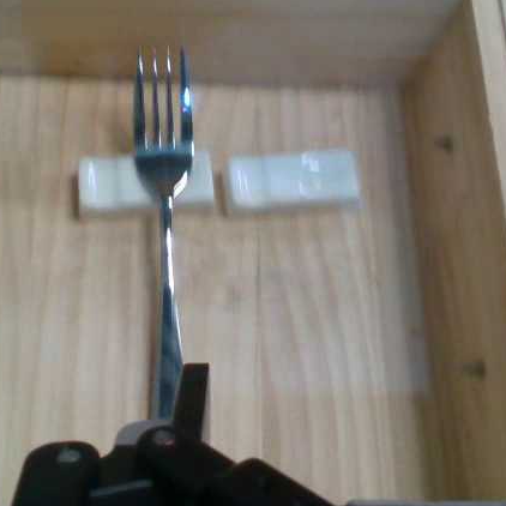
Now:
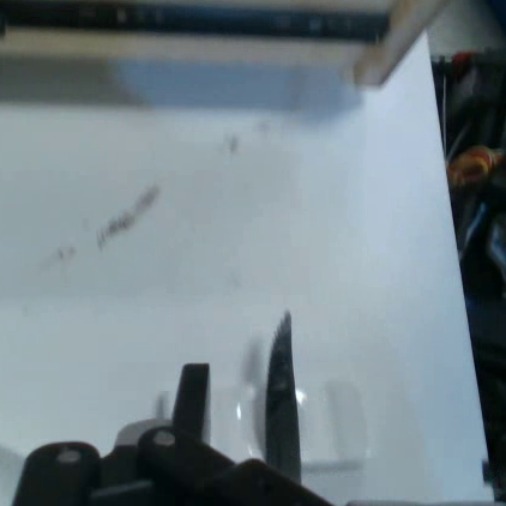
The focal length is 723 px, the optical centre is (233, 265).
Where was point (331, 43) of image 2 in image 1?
out of view
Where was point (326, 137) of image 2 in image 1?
out of view
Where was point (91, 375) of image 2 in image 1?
out of view
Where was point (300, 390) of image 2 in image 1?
out of view
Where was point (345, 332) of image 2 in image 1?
out of view
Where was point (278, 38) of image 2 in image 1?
out of view
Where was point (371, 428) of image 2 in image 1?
out of view
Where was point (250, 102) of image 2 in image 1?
out of view
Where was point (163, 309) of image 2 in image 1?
out of view
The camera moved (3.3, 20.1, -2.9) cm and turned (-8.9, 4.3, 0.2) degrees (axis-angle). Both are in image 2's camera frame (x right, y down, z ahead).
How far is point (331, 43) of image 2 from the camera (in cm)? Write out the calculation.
Match in image 1: out of view, so can't triangulate
Depth ≈ 37.3 cm
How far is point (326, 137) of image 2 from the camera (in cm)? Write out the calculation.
Match in image 1: out of view, so can't triangulate
Depth ≈ 42.6 cm
